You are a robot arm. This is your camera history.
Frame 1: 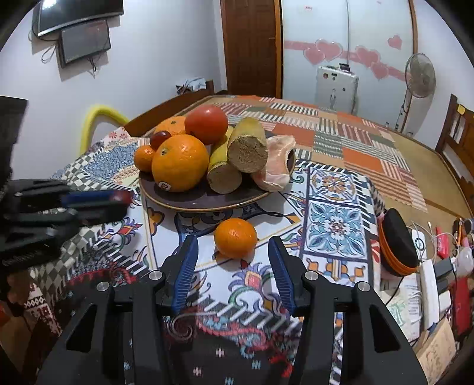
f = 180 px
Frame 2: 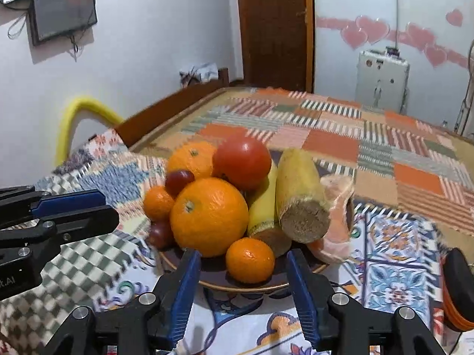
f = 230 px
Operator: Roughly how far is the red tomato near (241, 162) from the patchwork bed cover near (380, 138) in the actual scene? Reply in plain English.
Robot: From the red tomato near (241, 162) to the patchwork bed cover near (380, 138) it is 78.3 cm.
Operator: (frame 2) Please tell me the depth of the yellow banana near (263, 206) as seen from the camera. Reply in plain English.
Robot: The z-distance from the camera to the yellow banana near (263, 206) is 18.5 cm.
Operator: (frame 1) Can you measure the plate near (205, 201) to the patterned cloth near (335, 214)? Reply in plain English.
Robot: The distance separating the plate near (205, 201) and the patterned cloth near (335, 214) is roughly 13.7 cm.
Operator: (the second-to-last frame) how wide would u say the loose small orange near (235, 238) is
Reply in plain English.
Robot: The real width of the loose small orange near (235, 238) is roughly 3.4 cm.
